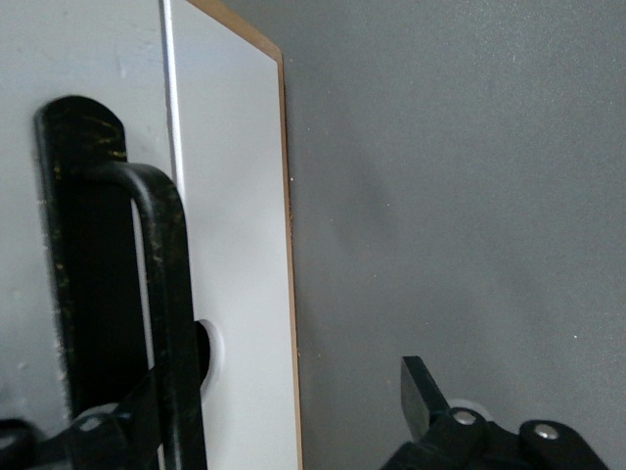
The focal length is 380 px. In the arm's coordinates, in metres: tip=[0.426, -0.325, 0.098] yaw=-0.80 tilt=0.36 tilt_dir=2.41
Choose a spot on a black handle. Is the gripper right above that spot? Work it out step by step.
Black handle: at (160, 254)
Going straight down, the gripper lands at: (356, 310)
Gap right in the picture ~ -0.016 m
Gap up in the picture ~ 0.064 m
Picture right, in the arm's axes = (cos(yaw), sin(yaw)) = (cos(-0.80), sin(-0.80)) = (0.697, -0.717)
Picture up, in the arm's axes = (-sin(yaw), cos(yaw)) = (0.717, 0.697)
Move = gap right * picture right + gap up * picture up = -0.016 * (0.697, -0.717) + 0.064 * (0.717, 0.697) = (0.035, 0.056) m
New position = tip + move = (0.426, -0.325) + (0.035, 0.056) = (0.461, -0.269) m
Distance to move = sqrt(0.035**2 + 0.056**2) = 0.066 m
Lined up (within 0.02 m)? 0.066 >= 0.02, so no
